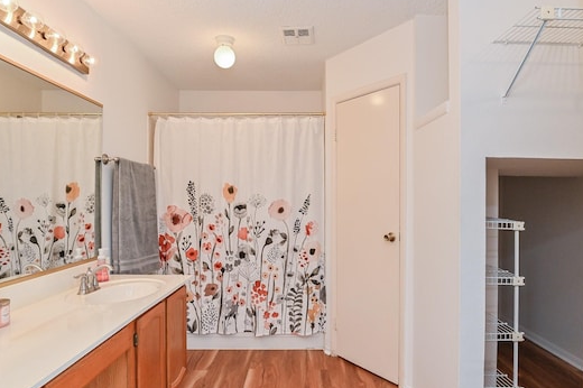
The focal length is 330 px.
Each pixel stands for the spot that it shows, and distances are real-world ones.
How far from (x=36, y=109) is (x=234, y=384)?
205 cm

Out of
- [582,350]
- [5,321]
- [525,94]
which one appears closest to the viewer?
[5,321]

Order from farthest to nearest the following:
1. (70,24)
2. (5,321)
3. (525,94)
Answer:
(70,24), (525,94), (5,321)

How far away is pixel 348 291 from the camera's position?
8.47 feet

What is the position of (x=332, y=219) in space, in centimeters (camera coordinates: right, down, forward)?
(35, 22, 273)

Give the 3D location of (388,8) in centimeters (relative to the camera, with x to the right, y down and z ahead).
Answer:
(61, -116, 210)

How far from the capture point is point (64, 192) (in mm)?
1823

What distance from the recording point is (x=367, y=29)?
237 centimetres

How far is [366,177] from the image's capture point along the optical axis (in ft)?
8.16

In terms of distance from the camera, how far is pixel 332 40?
98.9 inches

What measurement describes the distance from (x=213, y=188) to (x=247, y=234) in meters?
0.50

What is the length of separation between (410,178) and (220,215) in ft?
5.25

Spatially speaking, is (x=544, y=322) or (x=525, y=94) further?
(x=544, y=322)

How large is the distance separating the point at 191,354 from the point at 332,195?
6.00 feet

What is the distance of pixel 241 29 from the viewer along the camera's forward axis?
93.3 inches

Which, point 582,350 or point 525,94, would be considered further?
point 582,350

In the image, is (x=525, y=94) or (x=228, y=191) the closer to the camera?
(x=525, y=94)

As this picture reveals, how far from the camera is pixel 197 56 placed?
2.80 m

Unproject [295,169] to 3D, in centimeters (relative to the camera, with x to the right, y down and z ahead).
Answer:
(4, -21, 289)

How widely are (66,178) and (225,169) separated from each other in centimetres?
125

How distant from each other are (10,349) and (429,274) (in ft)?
6.30

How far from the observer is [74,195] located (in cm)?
189

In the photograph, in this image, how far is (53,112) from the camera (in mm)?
1743
